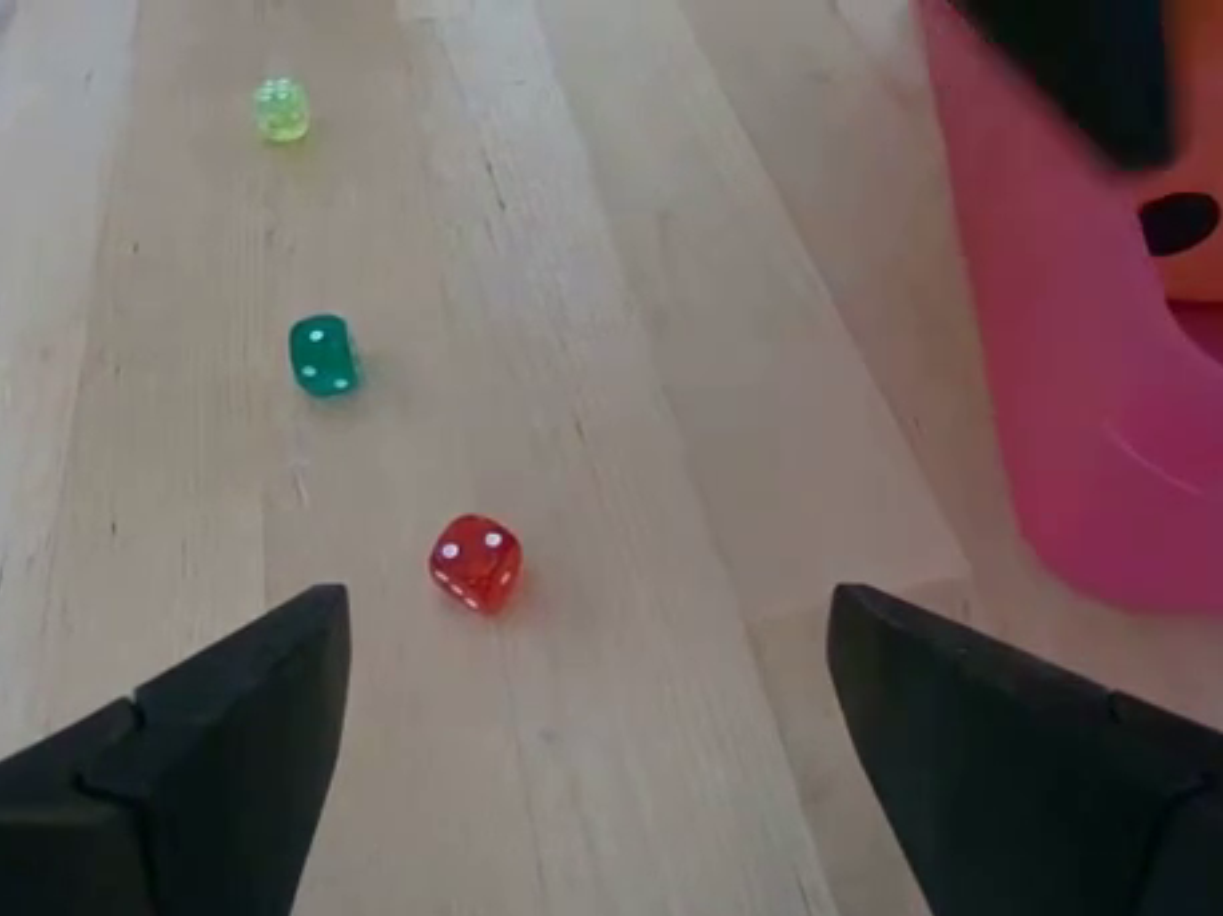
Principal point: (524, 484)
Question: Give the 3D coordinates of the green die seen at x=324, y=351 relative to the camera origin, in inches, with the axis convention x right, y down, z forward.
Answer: (-1.7, -1.2, 7.8)

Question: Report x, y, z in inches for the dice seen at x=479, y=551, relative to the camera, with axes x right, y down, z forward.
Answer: (-0.3, 0.5, 6.6)

